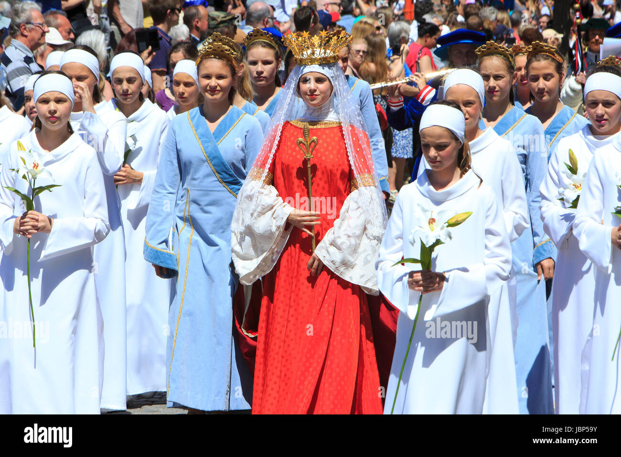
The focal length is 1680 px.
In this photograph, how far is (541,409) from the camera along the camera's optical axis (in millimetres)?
10945

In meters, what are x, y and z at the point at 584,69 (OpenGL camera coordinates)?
(2.76, 1.60, -16.86)

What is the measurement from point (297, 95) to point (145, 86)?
3625mm

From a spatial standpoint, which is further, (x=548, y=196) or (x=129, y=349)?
(x=129, y=349)

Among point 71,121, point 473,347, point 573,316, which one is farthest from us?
point 71,121

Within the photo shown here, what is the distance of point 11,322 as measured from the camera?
1001 cm

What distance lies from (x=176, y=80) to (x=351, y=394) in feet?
14.1

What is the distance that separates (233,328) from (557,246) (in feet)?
7.54

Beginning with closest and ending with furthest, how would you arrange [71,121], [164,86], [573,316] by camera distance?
[573,316], [71,121], [164,86]

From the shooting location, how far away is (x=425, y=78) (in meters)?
13.4

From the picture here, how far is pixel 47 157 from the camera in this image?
1014cm

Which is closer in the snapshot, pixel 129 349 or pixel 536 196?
pixel 536 196

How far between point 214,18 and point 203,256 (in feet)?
36.0

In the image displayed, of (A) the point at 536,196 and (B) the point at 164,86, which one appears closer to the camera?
(A) the point at 536,196

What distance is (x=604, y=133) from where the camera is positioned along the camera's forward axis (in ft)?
33.8

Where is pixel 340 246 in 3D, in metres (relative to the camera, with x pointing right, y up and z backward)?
(0.18, -0.11, -10.02)

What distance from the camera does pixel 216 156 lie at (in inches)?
441

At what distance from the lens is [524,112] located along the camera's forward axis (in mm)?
11391

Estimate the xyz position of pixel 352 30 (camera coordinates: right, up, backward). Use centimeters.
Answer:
(50, 234, -1992)

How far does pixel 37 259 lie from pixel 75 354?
65 cm

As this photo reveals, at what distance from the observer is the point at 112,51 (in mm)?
22125

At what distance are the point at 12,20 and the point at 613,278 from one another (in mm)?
9258

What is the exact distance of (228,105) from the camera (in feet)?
37.9
